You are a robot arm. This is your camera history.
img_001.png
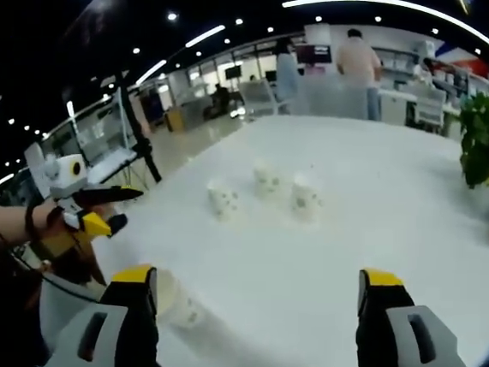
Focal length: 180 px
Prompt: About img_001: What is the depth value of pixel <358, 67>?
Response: Roughly 155 cm.

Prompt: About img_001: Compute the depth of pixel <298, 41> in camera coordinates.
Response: Roughly 393 cm.

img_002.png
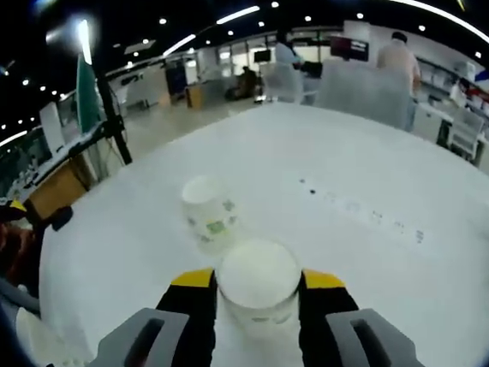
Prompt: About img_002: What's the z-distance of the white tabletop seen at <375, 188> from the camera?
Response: Roughly 27 cm.

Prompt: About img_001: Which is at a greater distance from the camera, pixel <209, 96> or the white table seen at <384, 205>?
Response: Pixel <209, 96>.

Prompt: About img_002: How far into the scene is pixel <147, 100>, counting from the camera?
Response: Roughly 466 cm.

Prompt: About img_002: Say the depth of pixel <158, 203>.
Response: Roughly 31 cm.

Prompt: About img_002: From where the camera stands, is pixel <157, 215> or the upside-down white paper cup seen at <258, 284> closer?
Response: The upside-down white paper cup seen at <258, 284>.

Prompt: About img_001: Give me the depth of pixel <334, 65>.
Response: Roughly 229 cm.

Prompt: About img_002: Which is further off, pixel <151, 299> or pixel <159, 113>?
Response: Pixel <159, 113>.

